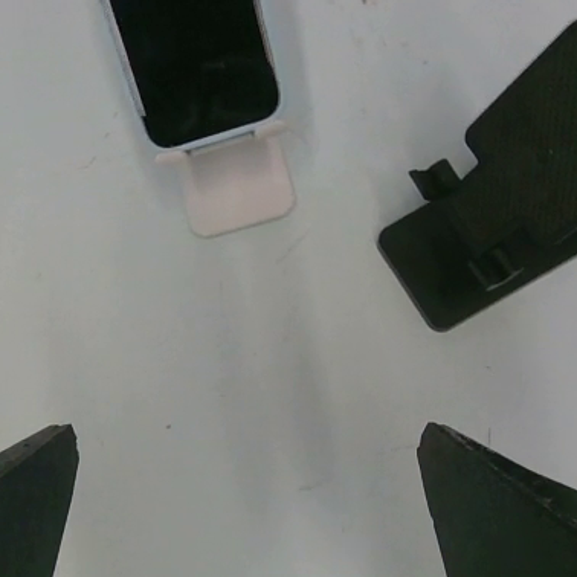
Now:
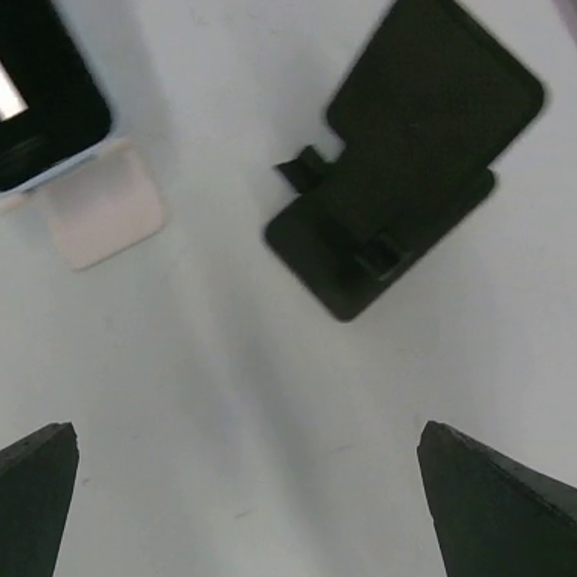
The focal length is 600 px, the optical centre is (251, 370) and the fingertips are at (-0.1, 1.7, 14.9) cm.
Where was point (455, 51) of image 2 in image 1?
out of view
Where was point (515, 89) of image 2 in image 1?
out of view
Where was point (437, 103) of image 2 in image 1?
out of view
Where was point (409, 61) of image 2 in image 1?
[559, 94]
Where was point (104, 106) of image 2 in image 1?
[275, 87]
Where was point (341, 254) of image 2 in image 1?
[446, 268]
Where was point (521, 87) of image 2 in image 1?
out of view
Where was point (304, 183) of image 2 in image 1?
[432, 192]
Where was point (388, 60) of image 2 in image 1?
[538, 90]
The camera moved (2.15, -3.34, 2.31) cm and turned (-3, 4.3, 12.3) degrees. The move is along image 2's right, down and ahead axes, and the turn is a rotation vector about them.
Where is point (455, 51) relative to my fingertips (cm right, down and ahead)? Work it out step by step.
In image 1: out of view, so can't triangulate
Estimated depth ≈ 20.5 cm
Right of the camera ≈ 7.1 cm
Down from the camera ≈ -11.1 cm
Offset = (right, down, depth) - fingertips = (7.1, -11.1, 20.5) - (-0.1, 1.7, 14.9) = (7.2, -12.8, 5.6) cm
If I closed now, would that point be between the fingertips? no
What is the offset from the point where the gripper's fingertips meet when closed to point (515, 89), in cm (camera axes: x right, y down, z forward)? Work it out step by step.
In image 1: out of view, so can't triangulate
Estimated depth ≈ 19.9 cm
Right of the camera ≈ 8.9 cm
Down from the camera ≈ -9.5 cm
Offset = (right, down, depth) - fingertips = (8.9, -9.5, 19.9) - (-0.1, 1.7, 14.9) = (9.0, -11.2, 5.0) cm
If I closed now, would that point be between the fingertips? no
